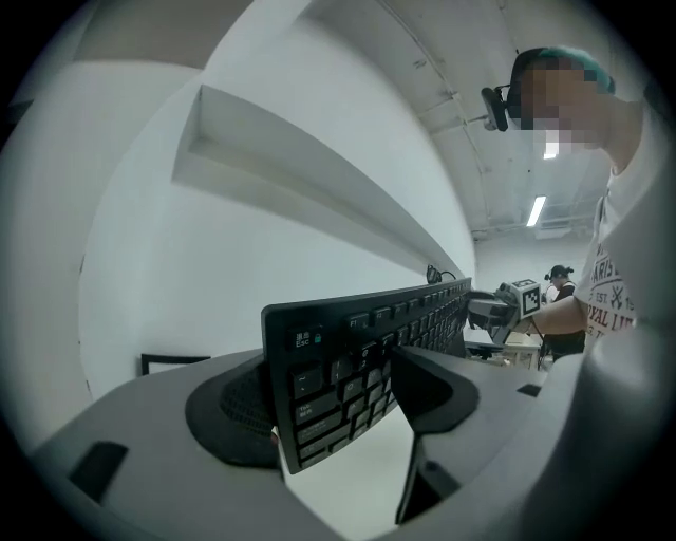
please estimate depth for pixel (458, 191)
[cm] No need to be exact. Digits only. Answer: 239
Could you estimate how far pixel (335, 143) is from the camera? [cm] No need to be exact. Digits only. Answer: 35
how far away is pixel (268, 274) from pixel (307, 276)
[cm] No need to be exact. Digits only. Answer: 12
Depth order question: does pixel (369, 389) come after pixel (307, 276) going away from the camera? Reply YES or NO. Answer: NO
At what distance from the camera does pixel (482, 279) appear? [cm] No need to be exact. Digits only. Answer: 381
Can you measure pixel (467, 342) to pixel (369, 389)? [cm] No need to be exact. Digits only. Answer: 203
